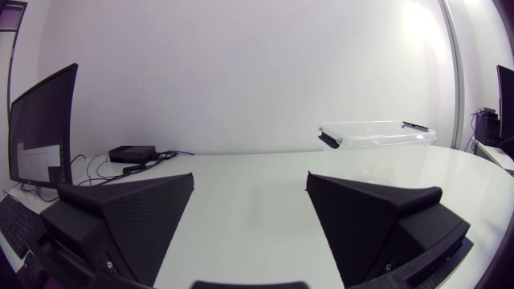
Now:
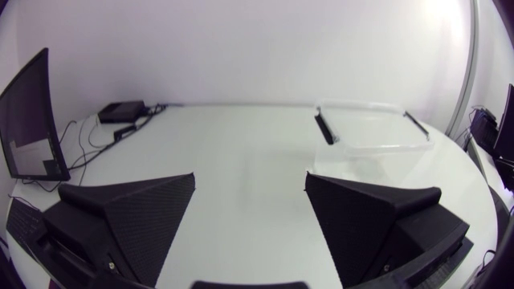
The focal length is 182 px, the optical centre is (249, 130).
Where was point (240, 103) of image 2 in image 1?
[249, 152]
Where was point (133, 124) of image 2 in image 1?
[143, 165]
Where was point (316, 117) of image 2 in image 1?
[320, 136]
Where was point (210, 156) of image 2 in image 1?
[220, 190]
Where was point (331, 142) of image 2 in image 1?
[335, 146]
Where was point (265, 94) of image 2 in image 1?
[272, 141]
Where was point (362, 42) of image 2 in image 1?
[356, 82]
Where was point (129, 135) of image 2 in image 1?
[138, 172]
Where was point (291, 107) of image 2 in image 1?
[298, 152]
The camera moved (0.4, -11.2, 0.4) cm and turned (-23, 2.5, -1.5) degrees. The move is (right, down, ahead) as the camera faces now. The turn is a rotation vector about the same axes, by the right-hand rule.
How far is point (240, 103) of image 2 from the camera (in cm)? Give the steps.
Same point in image 1: (249, 152)
Lens distortion: small
Corrected for the turn = (249, 152) rotated by (23, -2.5, 1.5) degrees = (241, 77)
Shift in y = 77 − 103 = -26 px
Pixels from centre = 77 − 130 = -53 px
Depth = (focal length × move down − pixels from centre × move ahead) ÷ shift = (182 × (-11.2) − (-53) × 0.4) ÷ (-26) = (-2038.4 − (-21.2)) ÷ (-26) = -2017.2 ÷ (-26) = 77.6 cm
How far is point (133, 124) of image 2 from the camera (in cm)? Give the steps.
Same point in image 1: (143, 165)
Lens distortion: too large to triangulate
Estimated depth ≈ 66.1 cm
